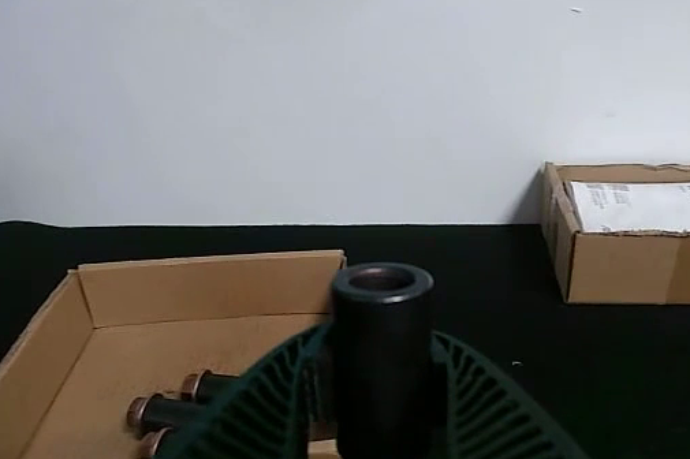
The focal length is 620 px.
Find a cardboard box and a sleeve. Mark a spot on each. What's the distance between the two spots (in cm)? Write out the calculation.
Cardboard box: at (205, 286), depth ≈ 36.7 cm
Sleeve: at (383, 316), depth ≈ 11.3 cm
Gap across the image ≈ 11.2 cm
Depth gap = 36.7 - 11.3 = 25.4 cm
Straight-line distance = sqrt(gap across the image^2 + depth gap^2) = sqrt(11.2^2 + 25.4^2) = 27.8 cm
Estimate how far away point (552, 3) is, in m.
0.40
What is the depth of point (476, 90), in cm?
43.1
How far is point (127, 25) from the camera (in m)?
0.41
